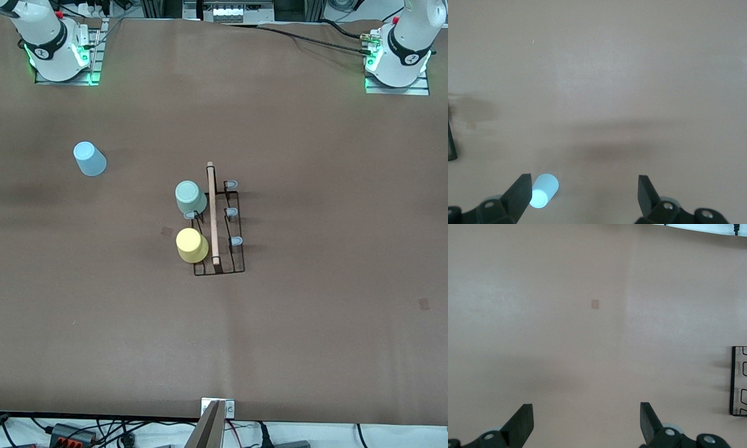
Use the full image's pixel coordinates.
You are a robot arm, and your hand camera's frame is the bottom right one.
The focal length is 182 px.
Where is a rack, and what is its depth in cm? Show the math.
Position in the image: (738, 380)
Edge pixels: (738, 346), (738, 416)
Span in pixels = 416 - 346 = 70 px
Actual span: about 22.5 cm
Depth = focal length * actual span / span in pixels = 182 * 22.5 / 70 = 58.5 cm
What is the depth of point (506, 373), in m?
0.579
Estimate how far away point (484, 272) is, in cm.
57.6
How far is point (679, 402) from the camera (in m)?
0.584
